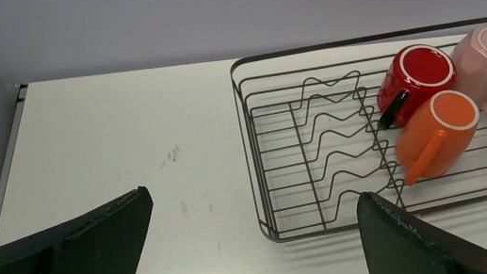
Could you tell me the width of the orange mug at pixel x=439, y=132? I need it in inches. about 3.0in
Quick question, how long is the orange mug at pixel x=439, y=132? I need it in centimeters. about 11.7cm
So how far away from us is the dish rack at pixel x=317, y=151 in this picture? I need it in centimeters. about 54.7cm
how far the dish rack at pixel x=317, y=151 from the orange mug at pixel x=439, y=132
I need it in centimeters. about 17.5cm
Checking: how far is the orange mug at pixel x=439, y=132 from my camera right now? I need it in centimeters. about 42.5cm
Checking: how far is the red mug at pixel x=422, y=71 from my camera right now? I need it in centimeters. about 48.2cm
